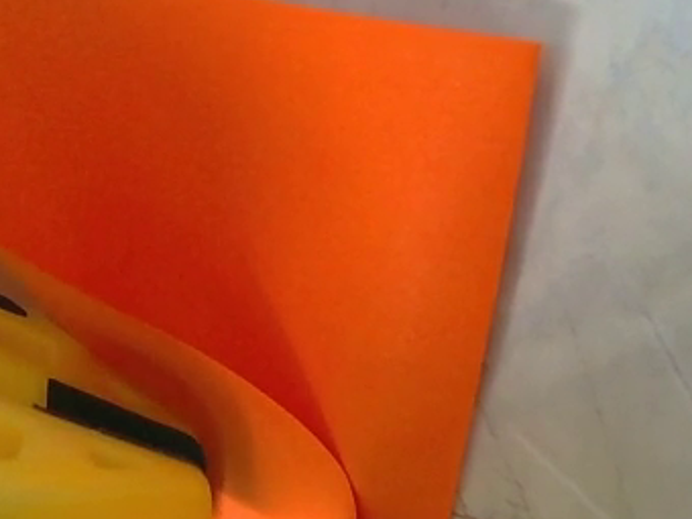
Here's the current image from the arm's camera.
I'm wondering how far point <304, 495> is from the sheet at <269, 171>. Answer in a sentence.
From the sheet at <269, 171> to point <304, 495> it is 37mm.

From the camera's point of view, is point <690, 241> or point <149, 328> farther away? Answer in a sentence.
Of point <149, 328> and point <690, 241>, the more remote from the camera is point <149, 328>.

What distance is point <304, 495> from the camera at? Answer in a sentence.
In camera coordinates, point <304, 495> has a depth of 91mm.

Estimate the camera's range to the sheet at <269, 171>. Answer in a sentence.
Seen from the camera, the sheet at <269, 171> lies at a depth of 85mm.

